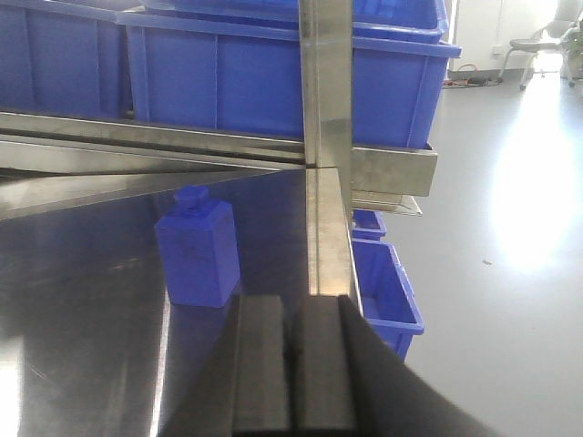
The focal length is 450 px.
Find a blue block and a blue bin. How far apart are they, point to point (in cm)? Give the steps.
Blue block: pixel (197, 238), depth: about 31.7 cm
Blue bin: pixel (392, 311), depth: about 110.0 cm
Gap in the image plane: about 39.1 cm
Depth gap = 110.0 - 31.7 = 78.3 cm
Total distance = sqrt(gap in the image plane^2 + depth gap^2) = sqrt(39.1^2 + 78.3^2) = 87.5 cm
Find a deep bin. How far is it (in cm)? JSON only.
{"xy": [205, 73], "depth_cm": 62.7}
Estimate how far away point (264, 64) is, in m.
0.615
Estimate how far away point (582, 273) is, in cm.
159.6
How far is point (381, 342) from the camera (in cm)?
9.5
